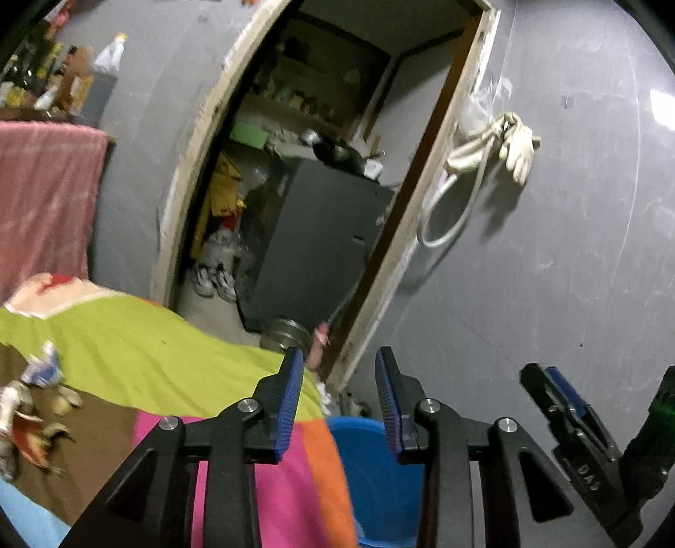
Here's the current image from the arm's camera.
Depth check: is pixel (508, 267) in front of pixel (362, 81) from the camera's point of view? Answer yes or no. Yes
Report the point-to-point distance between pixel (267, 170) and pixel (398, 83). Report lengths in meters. I'd say 1.10 metres.
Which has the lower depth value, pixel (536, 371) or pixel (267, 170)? Pixel (536, 371) is in front.
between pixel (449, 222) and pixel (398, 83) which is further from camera I think pixel (398, 83).
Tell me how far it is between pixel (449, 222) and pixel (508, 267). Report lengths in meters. It's about 0.27 metres.
